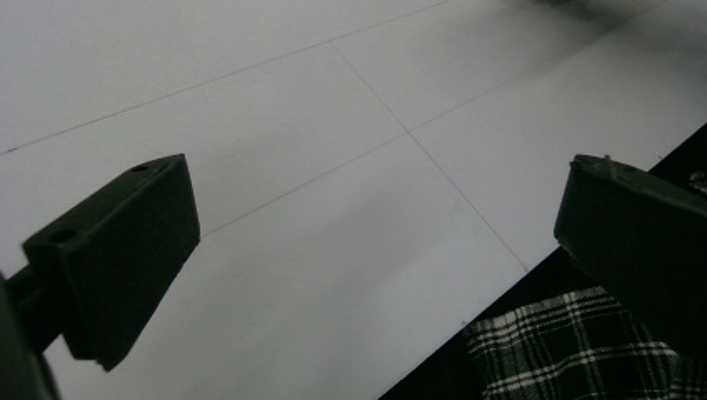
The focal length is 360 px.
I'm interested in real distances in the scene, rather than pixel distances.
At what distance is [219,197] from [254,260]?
40 mm

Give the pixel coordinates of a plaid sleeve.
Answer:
(566,350)

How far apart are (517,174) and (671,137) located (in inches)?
5.60

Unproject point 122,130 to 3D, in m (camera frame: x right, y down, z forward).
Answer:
(-0.129, -0.039, 0.200)

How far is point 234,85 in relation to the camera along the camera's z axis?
227 millimetres

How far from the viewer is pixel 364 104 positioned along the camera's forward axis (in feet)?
0.776

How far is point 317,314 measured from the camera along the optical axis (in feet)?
0.560

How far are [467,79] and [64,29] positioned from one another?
0.884ft

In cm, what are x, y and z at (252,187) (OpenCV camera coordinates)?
(-5.5, -0.7, 19.6)

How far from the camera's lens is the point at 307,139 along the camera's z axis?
217 millimetres

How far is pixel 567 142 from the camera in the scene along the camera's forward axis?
249mm

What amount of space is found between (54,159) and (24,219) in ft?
0.112

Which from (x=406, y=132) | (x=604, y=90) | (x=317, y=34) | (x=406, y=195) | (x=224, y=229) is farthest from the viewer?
(x=604, y=90)

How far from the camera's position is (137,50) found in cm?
22.9

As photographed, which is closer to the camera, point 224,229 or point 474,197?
point 224,229

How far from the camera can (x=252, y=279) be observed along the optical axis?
173mm

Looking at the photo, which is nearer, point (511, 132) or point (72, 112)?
point (72, 112)

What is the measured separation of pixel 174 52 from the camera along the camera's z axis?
0.233 m
